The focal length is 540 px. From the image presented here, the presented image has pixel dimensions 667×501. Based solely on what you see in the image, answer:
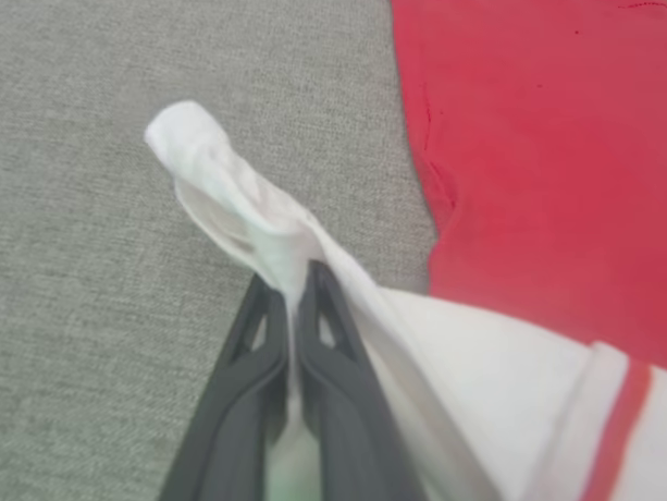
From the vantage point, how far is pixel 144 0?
22.8 cm

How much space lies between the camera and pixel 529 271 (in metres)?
0.148

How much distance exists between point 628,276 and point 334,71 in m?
0.126

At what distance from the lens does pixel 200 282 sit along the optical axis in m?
0.137

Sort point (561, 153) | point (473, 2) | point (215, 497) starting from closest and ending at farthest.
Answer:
point (215, 497), point (561, 153), point (473, 2)

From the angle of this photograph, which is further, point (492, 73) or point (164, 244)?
point (492, 73)

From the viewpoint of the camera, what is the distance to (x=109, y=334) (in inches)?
4.92

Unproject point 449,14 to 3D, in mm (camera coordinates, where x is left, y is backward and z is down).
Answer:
(-54, -244, -109)

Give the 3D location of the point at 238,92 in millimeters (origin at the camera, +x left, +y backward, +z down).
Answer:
(34, -190, -57)

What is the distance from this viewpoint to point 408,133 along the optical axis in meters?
0.182

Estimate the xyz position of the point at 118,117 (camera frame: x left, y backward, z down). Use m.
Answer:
(0.071, -0.173, -0.044)

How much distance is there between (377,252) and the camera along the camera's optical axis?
0.150m

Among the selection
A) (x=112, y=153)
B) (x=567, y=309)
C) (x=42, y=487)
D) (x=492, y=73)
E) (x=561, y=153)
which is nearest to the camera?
(x=42, y=487)

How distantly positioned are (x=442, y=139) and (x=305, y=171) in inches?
1.92

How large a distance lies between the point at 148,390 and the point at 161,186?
0.063 m

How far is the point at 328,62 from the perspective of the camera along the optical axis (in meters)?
0.211

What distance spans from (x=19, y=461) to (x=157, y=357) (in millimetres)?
34

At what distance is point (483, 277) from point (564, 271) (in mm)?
25

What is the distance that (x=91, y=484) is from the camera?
0.105 metres

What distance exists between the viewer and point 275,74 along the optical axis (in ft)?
0.658

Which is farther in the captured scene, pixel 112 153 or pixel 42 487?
pixel 112 153

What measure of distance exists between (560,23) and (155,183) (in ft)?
0.692

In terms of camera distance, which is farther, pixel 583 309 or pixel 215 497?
pixel 583 309
